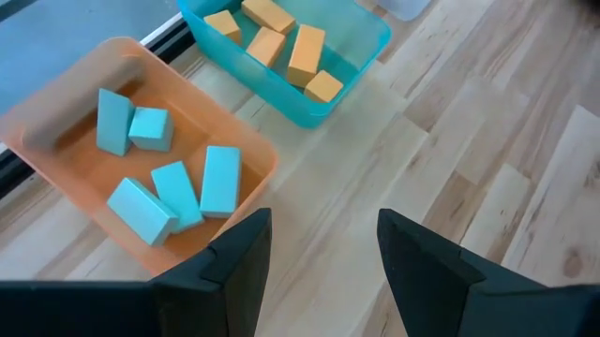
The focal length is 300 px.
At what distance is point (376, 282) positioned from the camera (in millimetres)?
282

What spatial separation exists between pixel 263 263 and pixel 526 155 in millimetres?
378

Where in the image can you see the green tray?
(361, 56)

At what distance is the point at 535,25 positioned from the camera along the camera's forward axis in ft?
1.389

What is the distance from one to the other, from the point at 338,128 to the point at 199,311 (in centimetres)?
29.8

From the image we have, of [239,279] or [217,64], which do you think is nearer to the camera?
[239,279]

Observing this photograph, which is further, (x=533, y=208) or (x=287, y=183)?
(x=533, y=208)

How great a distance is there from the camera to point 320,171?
31.3 centimetres

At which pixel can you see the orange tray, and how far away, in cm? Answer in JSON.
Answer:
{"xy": [65, 111], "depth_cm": 26.5}

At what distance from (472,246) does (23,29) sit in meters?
1.764

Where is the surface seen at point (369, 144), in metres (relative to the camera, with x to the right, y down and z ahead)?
(0.073, -0.029, 0.330)

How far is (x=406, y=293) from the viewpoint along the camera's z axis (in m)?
0.085

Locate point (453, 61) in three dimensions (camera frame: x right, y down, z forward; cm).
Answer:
(19.2, -14.0, 38.3)

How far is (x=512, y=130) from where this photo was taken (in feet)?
1.176

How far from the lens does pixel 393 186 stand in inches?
12.46

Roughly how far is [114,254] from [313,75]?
0.830ft

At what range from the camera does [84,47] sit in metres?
1.271

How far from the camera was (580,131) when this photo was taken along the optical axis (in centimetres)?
37.0

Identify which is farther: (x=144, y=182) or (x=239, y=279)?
(x=144, y=182)
